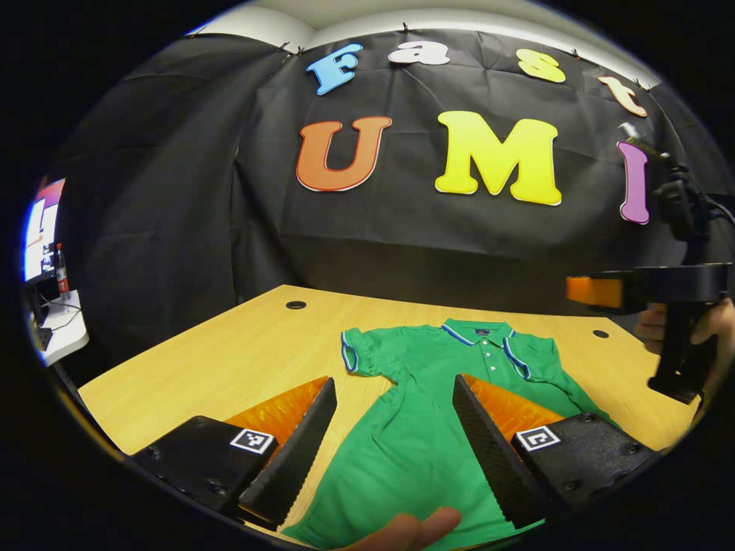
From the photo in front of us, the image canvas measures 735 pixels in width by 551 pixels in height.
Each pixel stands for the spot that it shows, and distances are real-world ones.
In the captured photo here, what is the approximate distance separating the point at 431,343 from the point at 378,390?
6.34 inches

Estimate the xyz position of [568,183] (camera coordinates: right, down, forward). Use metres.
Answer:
(0.511, -0.286, 0.433)

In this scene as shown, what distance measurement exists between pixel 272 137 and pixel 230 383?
823mm

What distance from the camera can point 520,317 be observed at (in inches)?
20.85

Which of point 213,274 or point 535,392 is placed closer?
point 535,392

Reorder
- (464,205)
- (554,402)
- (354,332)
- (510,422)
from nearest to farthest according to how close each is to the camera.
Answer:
1. (510,422)
2. (554,402)
3. (354,332)
4. (464,205)

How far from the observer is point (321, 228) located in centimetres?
66.4

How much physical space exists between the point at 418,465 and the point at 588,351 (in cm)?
44.5

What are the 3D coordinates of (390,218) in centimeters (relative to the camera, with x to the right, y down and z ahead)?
(5.5, -16.5, 60.6)

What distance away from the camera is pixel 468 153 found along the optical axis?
20.49 inches

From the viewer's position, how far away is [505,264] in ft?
1.737

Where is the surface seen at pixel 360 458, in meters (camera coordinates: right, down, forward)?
(-0.016, 0.215, 0.188)

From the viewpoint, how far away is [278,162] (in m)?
0.686

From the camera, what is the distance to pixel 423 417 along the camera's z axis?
0.246 metres

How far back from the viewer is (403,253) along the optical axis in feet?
1.983

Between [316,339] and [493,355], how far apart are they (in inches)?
12.77

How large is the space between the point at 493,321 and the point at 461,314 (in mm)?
83

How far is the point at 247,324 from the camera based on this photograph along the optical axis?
0.475 meters

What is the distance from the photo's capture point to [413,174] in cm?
58.2

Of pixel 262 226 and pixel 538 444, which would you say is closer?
pixel 538 444

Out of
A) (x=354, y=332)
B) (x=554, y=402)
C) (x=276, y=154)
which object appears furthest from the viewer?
(x=276, y=154)

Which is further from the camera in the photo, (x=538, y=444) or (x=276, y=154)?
(x=276, y=154)

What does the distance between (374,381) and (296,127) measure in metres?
0.851
